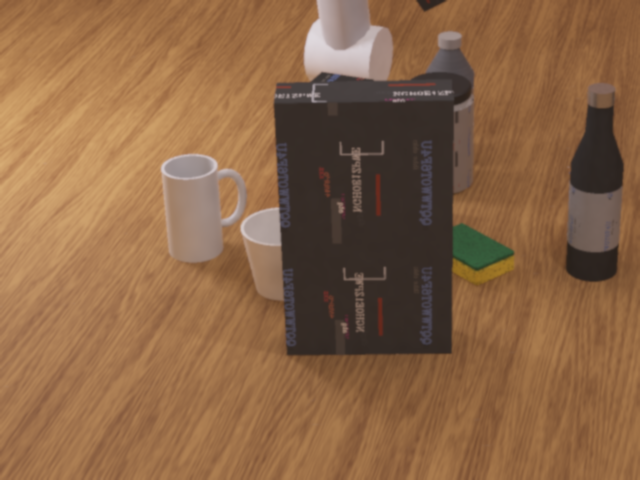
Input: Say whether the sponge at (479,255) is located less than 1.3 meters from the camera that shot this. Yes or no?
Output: no
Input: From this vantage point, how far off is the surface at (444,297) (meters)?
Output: ~1.67 meters
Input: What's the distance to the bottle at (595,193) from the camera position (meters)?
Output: ~1.78 meters
